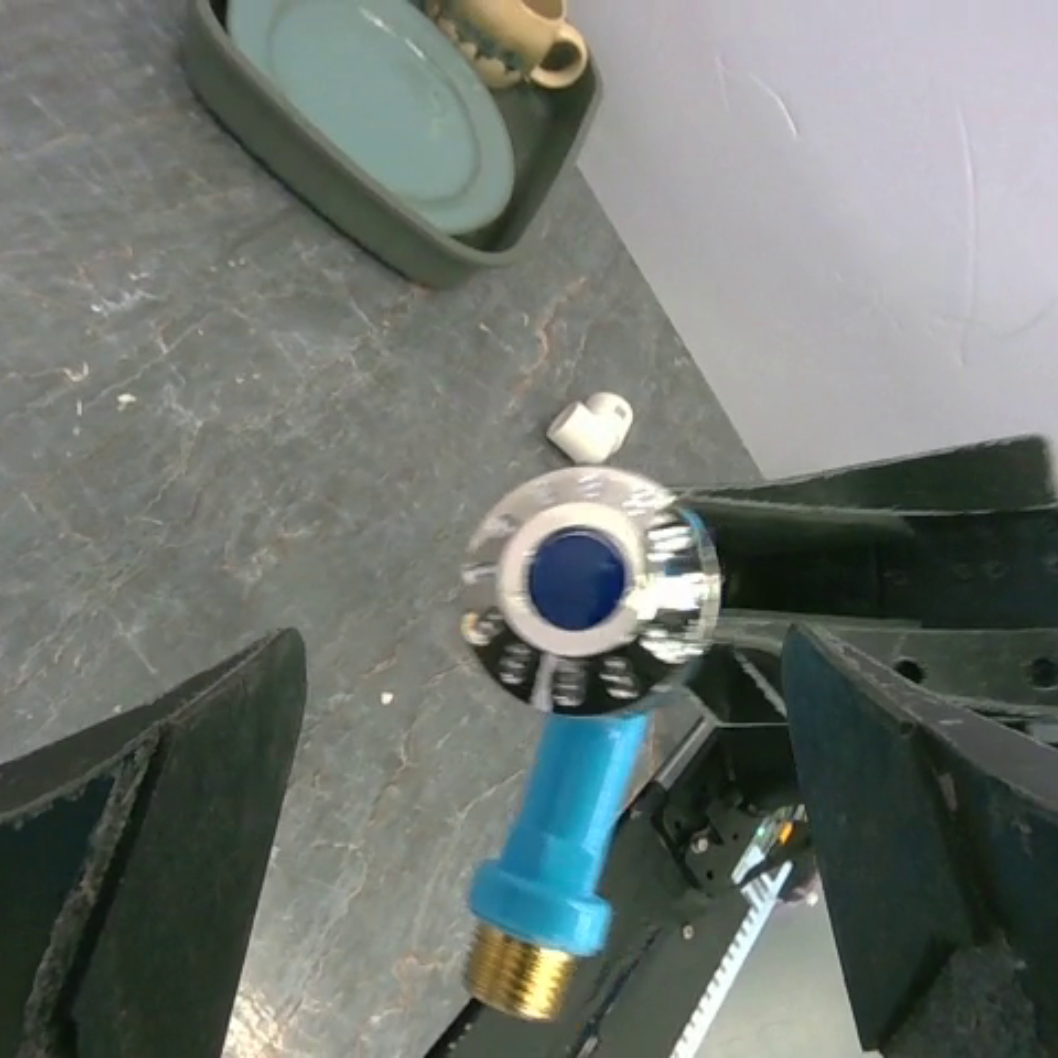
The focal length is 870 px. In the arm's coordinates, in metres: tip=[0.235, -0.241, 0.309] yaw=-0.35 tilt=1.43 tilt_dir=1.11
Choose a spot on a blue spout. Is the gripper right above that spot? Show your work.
Blue spout: at (532, 893)
Spot straight below the gripper: (543, 639)
Offset right in the picture ≈ 0.018 m
Offset up in the picture ≈ -0.037 m
Picture right, in the arm's axes = (cos(yaw), sin(yaw)) = (cos(-0.35), sin(-0.35)) = (0.939, -0.343)
Picture up, in the arm's axes = (-sin(yaw), cos(yaw)) = (0.343, 0.939)
Move = offset right × picture right + offset up × picture up = 0.018 × (0.939, -0.343) + (-0.037) × (0.343, 0.939) = (0.004, -0.041) m
Target = tip + move = (0.235, -0.241) + (0.004, -0.041) = (0.239, -0.282) m
Length of the move = √(0.004² + (-0.041)²) = 0.041 m
Lined up (within 0.02 m)? 0.041 ≥ 0.02, so no
